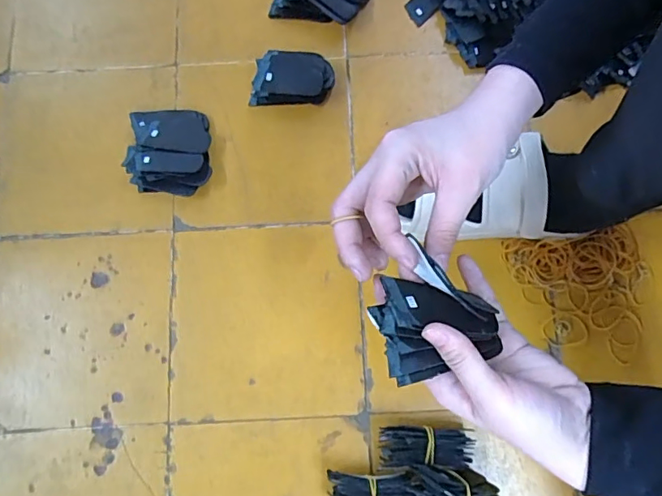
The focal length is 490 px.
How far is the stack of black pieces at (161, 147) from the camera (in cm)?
55.1
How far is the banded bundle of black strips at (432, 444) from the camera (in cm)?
47.6
